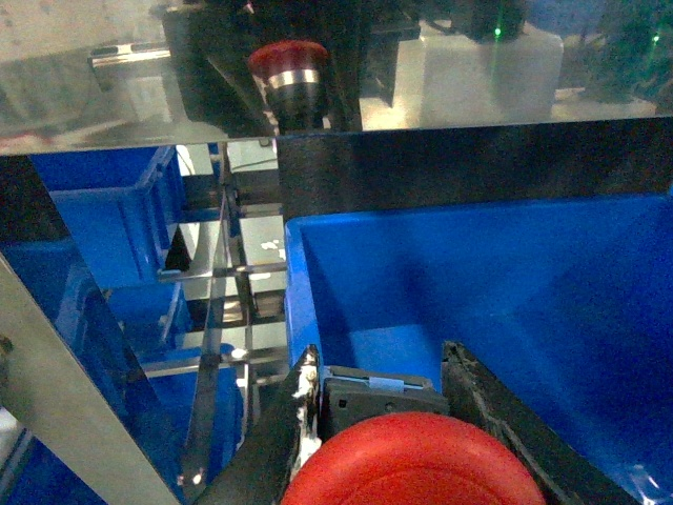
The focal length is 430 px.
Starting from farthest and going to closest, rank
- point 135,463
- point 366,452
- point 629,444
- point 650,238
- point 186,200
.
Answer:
1. point 186,200
2. point 650,238
3. point 629,444
4. point 135,463
5. point 366,452

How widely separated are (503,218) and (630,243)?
189 millimetres

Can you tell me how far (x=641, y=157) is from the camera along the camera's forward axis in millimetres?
498

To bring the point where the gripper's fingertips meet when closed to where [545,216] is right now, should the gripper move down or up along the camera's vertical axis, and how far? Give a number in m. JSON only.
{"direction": "up", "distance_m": 0.073}

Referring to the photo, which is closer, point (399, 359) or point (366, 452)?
point (366, 452)

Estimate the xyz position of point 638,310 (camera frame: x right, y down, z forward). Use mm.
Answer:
(379, 66, 550)

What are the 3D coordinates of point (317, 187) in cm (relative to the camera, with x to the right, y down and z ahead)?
(-2.9, -7.6, 44.9)

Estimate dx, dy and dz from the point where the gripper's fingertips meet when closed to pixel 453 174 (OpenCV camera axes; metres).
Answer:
(0.109, -0.116, 0.365)

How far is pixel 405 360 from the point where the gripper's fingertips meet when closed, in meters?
0.426

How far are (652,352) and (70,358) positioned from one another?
1.998ft

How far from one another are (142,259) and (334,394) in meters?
0.646

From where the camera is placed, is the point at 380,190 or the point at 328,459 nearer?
the point at 328,459

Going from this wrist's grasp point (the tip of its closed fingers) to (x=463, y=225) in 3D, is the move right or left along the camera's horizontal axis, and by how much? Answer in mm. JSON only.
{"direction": "right", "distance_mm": 124}

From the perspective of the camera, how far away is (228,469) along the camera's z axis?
62 millimetres

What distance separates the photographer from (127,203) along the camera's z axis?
605mm

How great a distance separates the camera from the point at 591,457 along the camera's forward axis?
1.387 feet

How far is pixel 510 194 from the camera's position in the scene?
493 millimetres

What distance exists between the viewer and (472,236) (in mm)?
493

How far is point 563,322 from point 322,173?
14.75 inches

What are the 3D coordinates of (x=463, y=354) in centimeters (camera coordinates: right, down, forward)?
(2.6, 2.1, 9.4)

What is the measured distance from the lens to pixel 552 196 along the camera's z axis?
504 mm

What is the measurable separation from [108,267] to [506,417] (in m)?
0.694

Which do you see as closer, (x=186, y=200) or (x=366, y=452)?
(x=366, y=452)

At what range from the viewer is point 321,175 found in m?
0.443

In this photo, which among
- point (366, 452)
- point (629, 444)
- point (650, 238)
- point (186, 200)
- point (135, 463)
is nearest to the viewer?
point (366, 452)

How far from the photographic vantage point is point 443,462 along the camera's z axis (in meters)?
0.063
